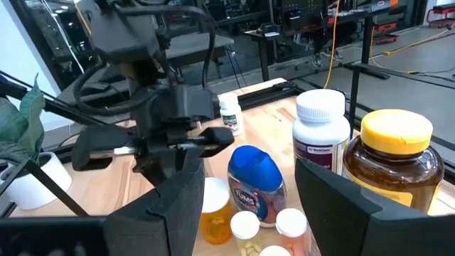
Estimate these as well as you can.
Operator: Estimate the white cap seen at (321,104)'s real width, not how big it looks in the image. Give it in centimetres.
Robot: Maybe 4.8 centimetres.
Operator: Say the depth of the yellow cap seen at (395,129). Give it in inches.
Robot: Depth: 6.6 inches.
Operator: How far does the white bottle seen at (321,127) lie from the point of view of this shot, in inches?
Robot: Estimated at 9.5 inches.
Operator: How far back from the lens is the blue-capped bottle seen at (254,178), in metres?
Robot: 0.232 metres from the camera.
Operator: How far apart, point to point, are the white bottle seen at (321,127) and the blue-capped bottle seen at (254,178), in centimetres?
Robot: About 8.9 centimetres.
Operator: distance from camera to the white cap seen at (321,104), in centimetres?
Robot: Estimated at 23.9 centimetres.
